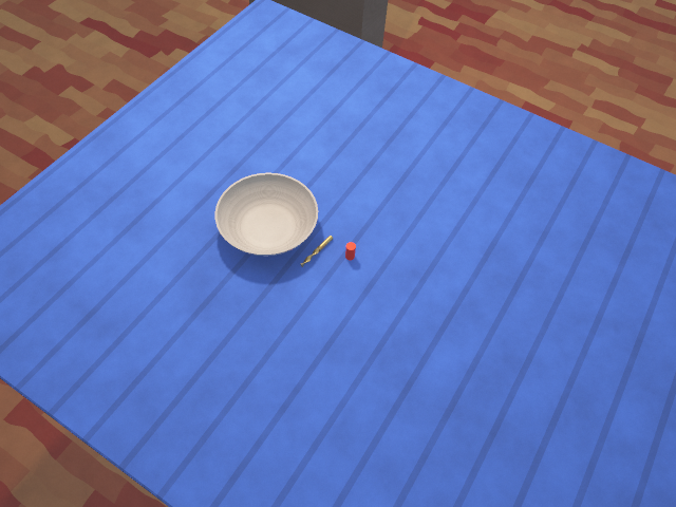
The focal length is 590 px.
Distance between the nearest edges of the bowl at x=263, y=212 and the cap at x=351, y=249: 5cm
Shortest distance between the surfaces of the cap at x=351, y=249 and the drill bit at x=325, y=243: 3cm
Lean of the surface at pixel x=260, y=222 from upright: 90 deg
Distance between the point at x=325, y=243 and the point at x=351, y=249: 5cm
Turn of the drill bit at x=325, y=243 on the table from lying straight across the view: 50 deg
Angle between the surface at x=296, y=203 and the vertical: 49 deg
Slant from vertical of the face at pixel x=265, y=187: 41 deg
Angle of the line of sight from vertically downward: 33 deg
